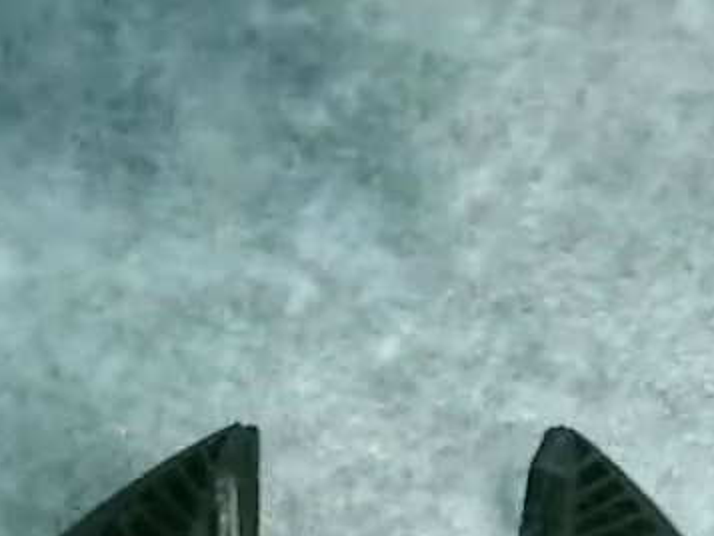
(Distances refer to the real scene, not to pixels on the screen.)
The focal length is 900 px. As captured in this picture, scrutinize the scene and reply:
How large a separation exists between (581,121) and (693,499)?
2.97 inches

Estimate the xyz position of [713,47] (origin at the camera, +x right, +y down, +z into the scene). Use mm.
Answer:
(53, -33, 138)

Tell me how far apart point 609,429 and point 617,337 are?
0.018 m

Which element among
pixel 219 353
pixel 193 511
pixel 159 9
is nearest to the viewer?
pixel 193 511

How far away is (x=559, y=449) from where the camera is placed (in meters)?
0.121

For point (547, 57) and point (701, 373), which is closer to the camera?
point (547, 57)

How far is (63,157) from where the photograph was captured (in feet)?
0.468

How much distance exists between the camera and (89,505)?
6.57 inches

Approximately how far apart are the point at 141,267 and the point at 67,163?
0.81 inches

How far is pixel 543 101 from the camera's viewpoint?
0.141 meters

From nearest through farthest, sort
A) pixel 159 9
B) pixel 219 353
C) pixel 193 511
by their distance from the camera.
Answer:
pixel 193 511, pixel 159 9, pixel 219 353

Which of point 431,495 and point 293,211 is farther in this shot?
point 431,495

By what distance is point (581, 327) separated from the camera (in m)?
0.155

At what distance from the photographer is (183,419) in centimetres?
16.0

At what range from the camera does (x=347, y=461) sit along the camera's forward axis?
164mm

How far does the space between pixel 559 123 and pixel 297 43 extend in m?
0.042

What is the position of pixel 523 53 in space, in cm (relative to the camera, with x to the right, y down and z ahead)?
(2.5, -3.2, 13.8)

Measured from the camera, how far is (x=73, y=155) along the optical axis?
0.143 m

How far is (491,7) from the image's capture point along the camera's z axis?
0.135 metres

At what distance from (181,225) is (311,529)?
0.209ft

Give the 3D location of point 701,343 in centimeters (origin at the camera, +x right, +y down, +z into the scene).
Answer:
(5.9, 1.3, 15.7)

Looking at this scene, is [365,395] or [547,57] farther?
[365,395]
